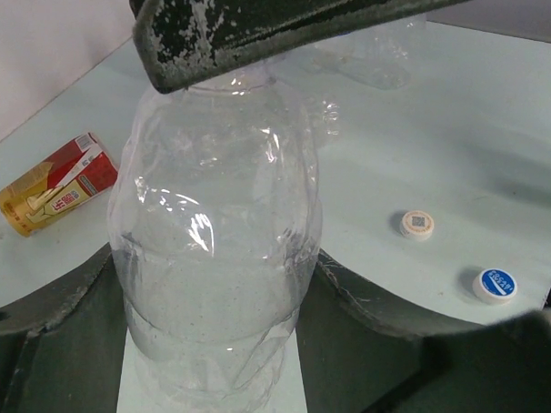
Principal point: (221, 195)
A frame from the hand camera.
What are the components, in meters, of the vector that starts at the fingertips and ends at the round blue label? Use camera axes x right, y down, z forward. (0.242, 0.058, 0.185)
